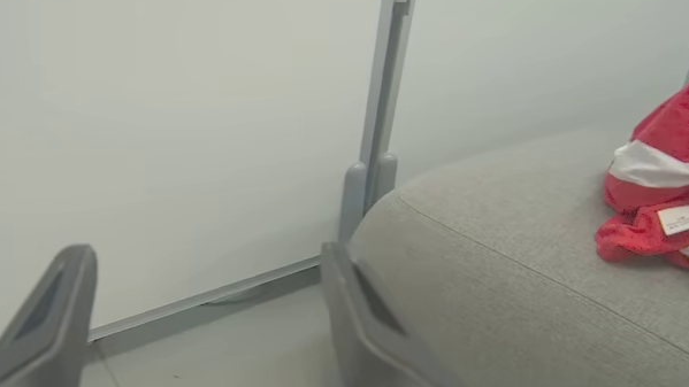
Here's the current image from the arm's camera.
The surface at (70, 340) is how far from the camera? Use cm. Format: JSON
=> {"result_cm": 8.0}
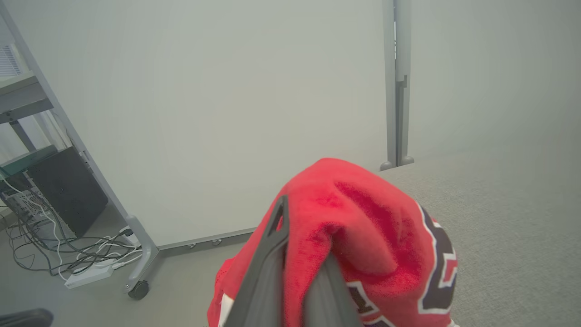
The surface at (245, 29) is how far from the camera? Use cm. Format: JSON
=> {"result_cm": 57.1}
